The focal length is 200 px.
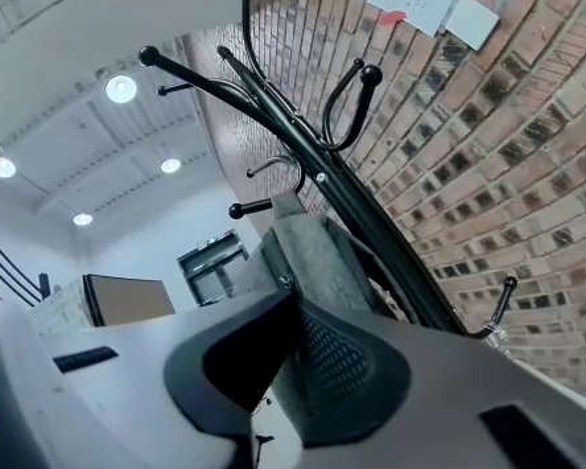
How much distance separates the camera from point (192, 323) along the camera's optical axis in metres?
0.08

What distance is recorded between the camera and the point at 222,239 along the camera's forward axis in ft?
14.71

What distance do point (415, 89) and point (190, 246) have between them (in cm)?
481.1

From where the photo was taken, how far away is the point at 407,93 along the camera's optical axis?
0.39 m

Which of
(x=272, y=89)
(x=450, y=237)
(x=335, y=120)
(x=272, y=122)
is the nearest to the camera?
(x=272, y=122)

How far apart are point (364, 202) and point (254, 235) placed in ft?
14.61

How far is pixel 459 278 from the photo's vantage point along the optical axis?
22.62 inches

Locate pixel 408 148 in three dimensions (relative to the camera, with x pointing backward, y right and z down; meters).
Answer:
(-0.495, 0.343, -0.241)

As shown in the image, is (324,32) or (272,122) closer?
(272,122)

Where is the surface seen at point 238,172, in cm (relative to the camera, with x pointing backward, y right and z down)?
(-292.5, -86.4, -94.9)

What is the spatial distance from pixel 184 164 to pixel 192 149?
0.51m

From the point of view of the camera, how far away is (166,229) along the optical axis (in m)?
4.29

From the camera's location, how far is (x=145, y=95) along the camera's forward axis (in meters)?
2.64

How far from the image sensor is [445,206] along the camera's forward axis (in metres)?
0.50

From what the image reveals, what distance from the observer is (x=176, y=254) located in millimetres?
4238

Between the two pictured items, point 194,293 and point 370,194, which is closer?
point 370,194

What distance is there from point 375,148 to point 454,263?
480 mm

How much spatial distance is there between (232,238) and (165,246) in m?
1.60

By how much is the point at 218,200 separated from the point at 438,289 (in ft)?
16.08

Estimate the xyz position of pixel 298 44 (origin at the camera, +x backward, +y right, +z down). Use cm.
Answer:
(-55.4, 2.0, -72.9)

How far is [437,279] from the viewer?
67.2 cm

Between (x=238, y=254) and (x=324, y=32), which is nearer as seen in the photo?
(x=324, y=32)

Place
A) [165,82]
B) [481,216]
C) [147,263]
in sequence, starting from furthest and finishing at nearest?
[147,263] → [165,82] → [481,216]
